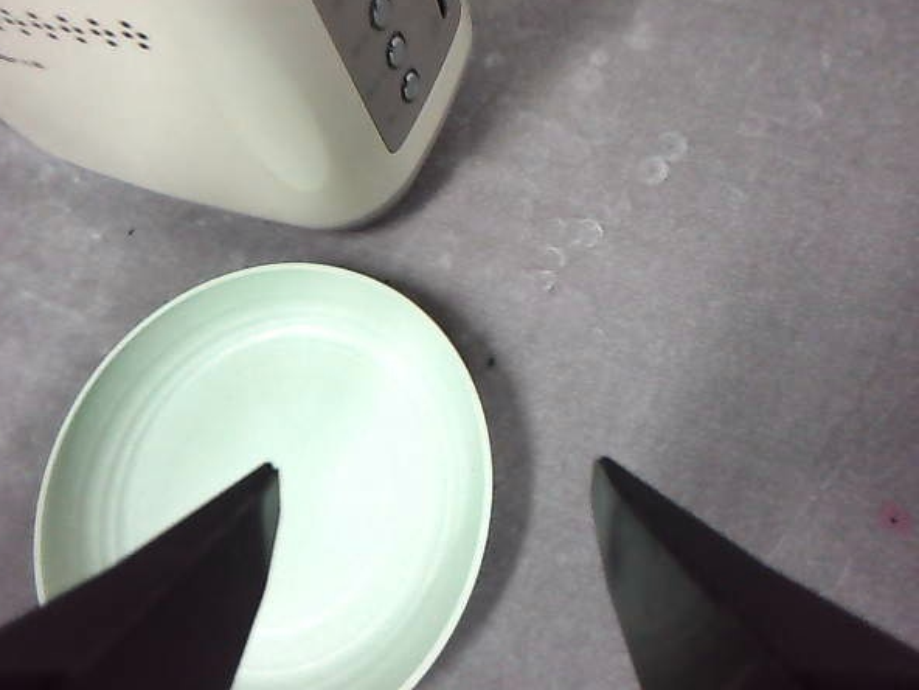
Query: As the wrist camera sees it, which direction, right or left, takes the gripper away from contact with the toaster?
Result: Right.
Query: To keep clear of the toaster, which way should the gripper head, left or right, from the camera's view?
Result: Right.
